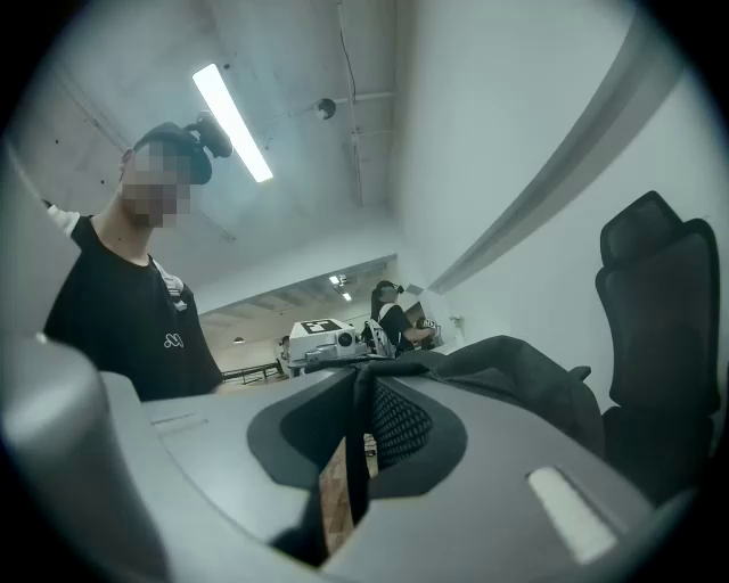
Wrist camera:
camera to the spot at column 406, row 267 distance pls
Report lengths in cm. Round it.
Roughly 237 cm.
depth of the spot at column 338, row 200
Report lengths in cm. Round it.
It's about 257 cm away.
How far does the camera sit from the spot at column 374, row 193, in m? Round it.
Looks like 2.46 m.
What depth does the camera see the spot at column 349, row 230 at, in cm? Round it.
I'd estimate 257 cm.
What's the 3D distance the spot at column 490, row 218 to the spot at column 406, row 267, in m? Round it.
Close to 1.53 m.
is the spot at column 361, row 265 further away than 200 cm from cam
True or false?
True
